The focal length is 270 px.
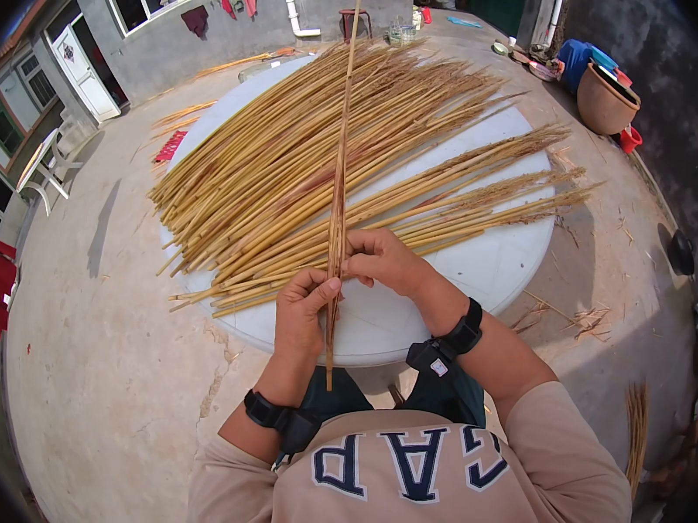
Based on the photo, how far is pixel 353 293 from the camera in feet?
1.216

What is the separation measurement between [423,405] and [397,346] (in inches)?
8.81

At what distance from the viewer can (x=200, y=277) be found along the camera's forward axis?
39.1 cm

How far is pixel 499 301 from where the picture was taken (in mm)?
344

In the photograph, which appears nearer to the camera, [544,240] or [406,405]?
[544,240]

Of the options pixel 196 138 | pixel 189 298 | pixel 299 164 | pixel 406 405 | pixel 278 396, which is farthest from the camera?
pixel 196 138

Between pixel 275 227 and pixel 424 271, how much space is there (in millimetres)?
228

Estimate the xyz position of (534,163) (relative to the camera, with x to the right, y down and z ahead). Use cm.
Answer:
(38.7, -20.5, 43.3)

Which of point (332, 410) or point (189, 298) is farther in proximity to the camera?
point (332, 410)

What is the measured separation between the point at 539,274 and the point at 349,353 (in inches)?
47.45

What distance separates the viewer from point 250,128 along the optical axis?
1.646ft

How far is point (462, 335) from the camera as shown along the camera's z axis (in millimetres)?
282

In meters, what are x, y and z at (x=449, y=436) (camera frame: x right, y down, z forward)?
(0.114, 0.201, 0.243)

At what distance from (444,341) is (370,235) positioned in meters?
0.153

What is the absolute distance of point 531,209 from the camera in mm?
393

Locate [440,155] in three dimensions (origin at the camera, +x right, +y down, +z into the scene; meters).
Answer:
(0.174, -0.201, 0.460)

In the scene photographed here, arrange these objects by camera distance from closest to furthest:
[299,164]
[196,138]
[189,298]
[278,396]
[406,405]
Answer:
1. [278,396]
2. [189,298]
3. [299,164]
4. [406,405]
5. [196,138]

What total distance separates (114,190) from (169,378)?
167.5 cm

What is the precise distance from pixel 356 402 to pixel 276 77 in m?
0.941

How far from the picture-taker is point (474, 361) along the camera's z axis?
0.929 ft

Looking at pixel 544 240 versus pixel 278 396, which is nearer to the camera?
pixel 278 396

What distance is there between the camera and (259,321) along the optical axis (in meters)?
0.365

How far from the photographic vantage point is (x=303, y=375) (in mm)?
297
